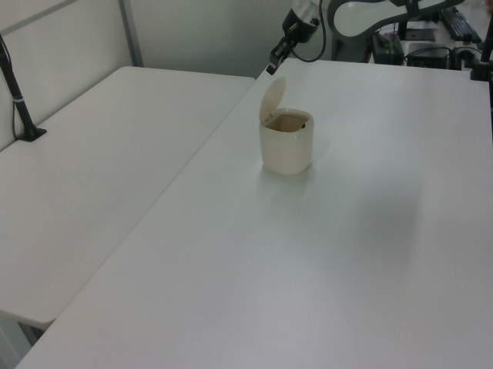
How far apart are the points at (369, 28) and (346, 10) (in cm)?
5.6
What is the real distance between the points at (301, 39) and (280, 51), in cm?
5.4
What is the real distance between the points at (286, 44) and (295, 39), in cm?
2.6
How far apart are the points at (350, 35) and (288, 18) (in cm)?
19.8
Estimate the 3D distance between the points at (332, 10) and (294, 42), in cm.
21.3
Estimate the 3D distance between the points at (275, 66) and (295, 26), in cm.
13.4
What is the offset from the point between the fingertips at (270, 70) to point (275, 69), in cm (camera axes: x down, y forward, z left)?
0.2, -1.8, -1.1
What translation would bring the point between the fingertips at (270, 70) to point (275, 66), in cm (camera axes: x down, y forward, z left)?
-0.2, -3.0, -1.0
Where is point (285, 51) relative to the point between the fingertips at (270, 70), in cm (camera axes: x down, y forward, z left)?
-2.4, -8.3, -3.0
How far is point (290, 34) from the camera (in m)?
1.07
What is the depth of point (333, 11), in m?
0.92
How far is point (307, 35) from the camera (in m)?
1.07
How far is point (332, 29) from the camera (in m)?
0.94
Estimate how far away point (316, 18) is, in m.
1.02
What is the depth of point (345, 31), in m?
0.92
